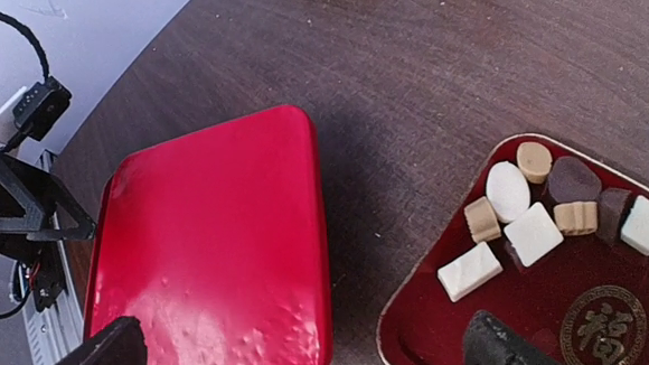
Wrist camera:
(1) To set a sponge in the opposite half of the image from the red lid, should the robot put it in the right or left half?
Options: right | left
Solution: right
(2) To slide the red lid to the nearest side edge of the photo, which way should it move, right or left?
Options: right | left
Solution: left
